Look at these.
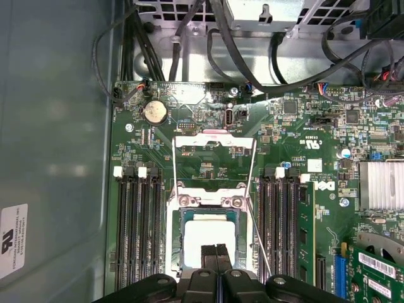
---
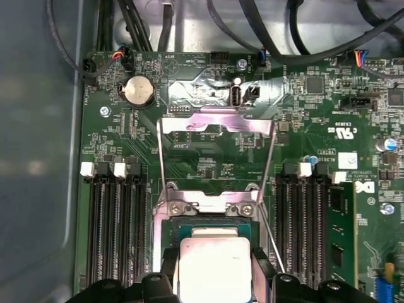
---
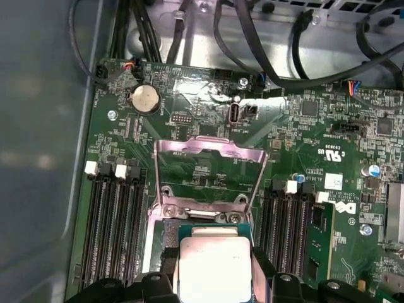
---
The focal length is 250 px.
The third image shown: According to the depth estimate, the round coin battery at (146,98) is 18.1 centimeters from the camera.
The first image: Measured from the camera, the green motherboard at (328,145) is 22.7 centimeters away.
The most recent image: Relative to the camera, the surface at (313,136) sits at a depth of 18.7 centimeters.
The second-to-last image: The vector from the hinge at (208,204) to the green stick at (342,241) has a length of 8.2 centimeters.
